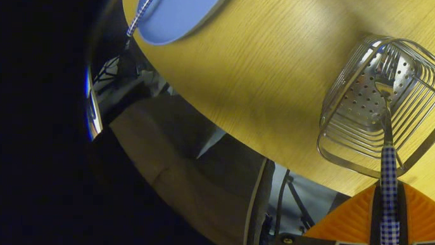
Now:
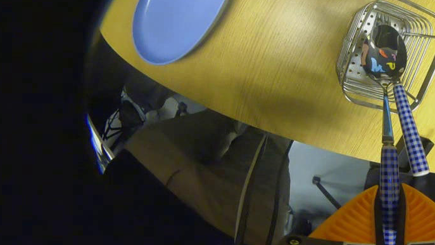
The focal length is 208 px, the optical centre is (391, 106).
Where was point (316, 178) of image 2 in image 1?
[288, 177]
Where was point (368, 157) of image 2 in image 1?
[340, 188]
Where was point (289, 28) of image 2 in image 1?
[284, 40]
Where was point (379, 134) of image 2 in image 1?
[353, 172]
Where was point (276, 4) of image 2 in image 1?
[278, 7]
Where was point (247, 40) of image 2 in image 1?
[237, 42]
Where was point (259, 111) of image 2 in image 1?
[234, 120]
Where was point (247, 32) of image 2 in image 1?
[240, 33]
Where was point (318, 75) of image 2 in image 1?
[303, 99]
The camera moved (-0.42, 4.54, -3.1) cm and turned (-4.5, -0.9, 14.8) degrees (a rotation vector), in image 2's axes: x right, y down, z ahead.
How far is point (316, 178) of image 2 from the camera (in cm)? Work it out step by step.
In image 1: (288, 177)
Lens distortion: too large to triangulate
Estimated depth ~ 115.4 cm
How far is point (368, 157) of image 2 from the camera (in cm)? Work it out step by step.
In image 1: (340, 188)
Lens distortion: too large to triangulate
Estimated depth ~ 33.0 cm
